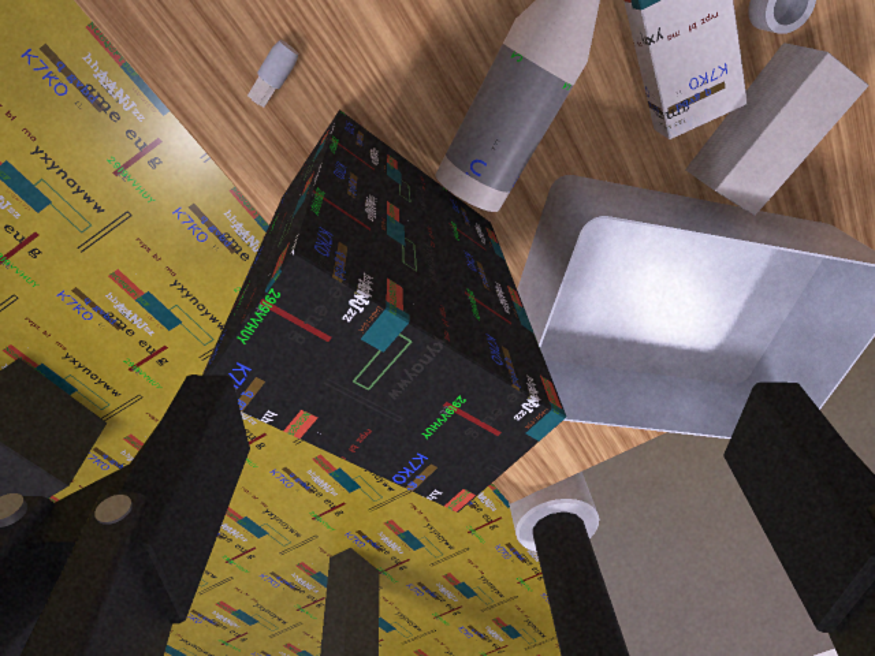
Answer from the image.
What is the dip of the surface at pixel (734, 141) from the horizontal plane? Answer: ~90°
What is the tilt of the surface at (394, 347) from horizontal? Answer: ~0°
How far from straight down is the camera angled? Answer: ~33°
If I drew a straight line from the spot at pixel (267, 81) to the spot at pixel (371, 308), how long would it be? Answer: ~22 centimeters
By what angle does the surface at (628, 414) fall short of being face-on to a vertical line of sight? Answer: ~90°
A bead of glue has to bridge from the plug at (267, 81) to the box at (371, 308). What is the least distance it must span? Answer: ~4 centimeters
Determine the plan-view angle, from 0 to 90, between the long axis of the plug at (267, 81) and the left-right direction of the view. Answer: ~51°
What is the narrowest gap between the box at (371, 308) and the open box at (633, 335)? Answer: ~4 centimeters
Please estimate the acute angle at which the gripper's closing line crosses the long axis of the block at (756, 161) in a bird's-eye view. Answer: ~62°
